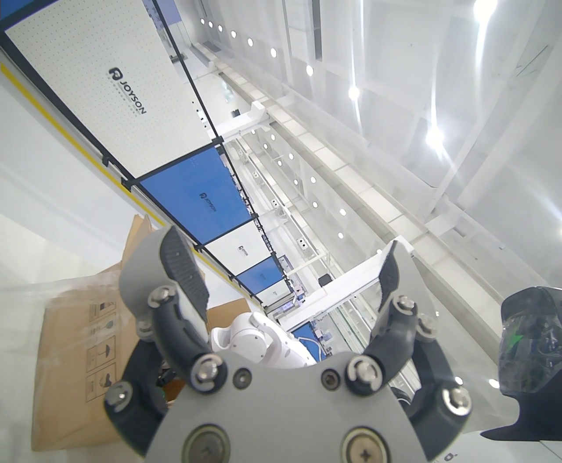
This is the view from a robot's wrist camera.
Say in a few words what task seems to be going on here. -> Possibly handling items with a robot gripper
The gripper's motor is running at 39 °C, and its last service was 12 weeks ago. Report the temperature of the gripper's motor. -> The gripper's motor is running at 39 °C.
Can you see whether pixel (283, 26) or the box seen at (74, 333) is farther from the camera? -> Pixel (283, 26) is more distant.
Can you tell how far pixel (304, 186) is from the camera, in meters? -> It's 8.08 metres away.
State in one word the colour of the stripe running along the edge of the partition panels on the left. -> Yellow
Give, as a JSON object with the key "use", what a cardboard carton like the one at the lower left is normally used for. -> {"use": "packing, storing and shipping goods"}
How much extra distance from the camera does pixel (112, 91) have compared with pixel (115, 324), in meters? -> Pixel (112, 91) sits 1.39 metres further back.
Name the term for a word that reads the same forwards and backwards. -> A palindrome
